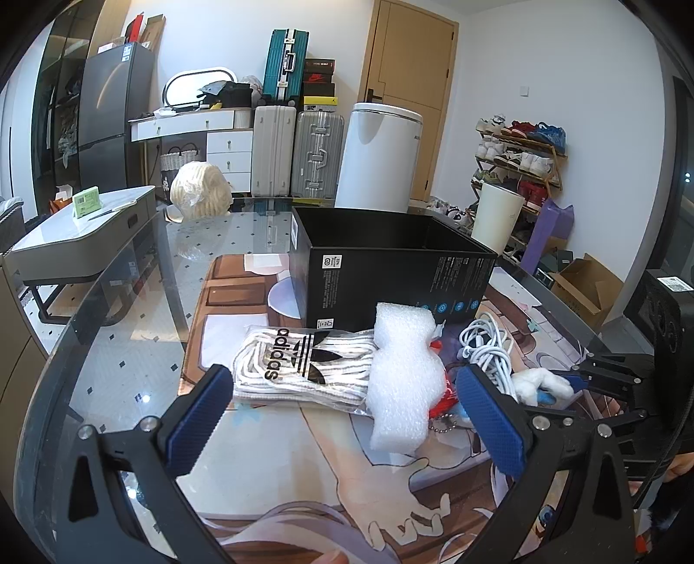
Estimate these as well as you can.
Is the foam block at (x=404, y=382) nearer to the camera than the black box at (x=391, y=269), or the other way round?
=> foam block
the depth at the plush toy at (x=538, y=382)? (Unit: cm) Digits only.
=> 15.5
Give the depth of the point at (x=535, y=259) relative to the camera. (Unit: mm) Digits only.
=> 1273
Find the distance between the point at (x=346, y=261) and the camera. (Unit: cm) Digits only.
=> 17.1
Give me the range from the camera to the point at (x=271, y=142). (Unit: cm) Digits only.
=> 163.5
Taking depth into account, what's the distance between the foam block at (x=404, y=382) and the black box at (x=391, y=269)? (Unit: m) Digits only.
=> 0.086
